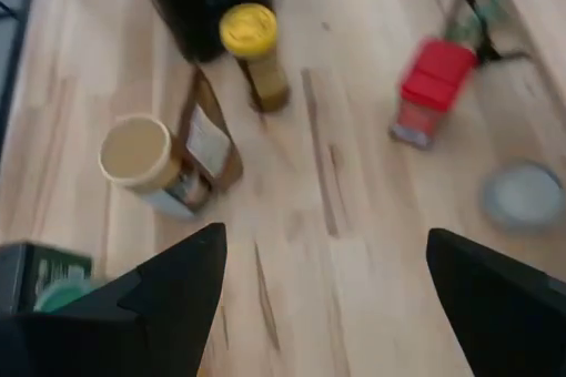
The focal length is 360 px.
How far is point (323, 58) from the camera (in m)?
0.415
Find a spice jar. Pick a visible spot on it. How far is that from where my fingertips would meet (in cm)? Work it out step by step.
Where the fingertips would meet: pixel (330, 240), depth ≈ 10.9 cm
Spice jar: pixel (248, 22), depth ≈ 30.5 cm
Ahead = object depth - fingertip depth = 30.5 - 10.9 = 19.6 cm
Right of the fingertips ≈ -5.1 cm
Down from the fingertips ≈ -15.2 cm
Distance = sqrt(ahead^2 + right^2 + down^2) = sqrt(19.6^2 + (-5.1)^2 + (-15.2)^2) = 25.3 cm
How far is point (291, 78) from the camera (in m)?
0.410
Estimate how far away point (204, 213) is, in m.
0.361
